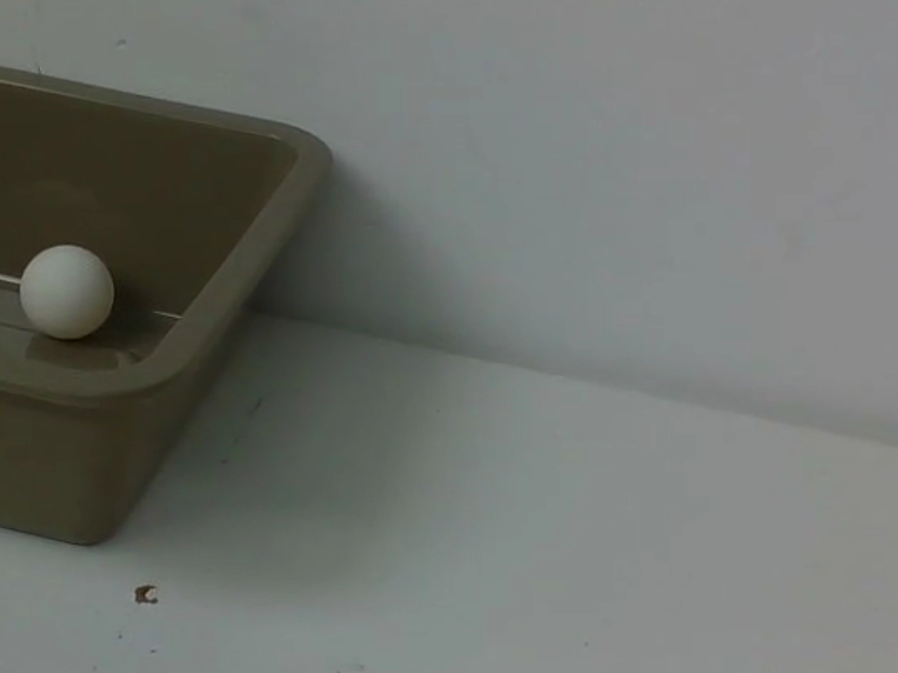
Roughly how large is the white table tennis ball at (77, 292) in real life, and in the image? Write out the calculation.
Physical span ~ 4.0 cm
Edges: (20, 292), (114, 292)
Span in the image = 114 - 20 = 94 px
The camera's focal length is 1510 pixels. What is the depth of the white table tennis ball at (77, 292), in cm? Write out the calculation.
Distance = focal length * physical span / span in the image = 1510 * 4.0 / 94 = 64.3 cm
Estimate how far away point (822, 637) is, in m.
0.534
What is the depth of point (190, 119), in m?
0.637
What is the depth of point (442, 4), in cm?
60.0
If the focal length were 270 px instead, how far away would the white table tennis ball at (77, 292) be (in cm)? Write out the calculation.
Distance = focal length * physical span / span in the image = 270 * 4.0 / 94 = 11.5 cm
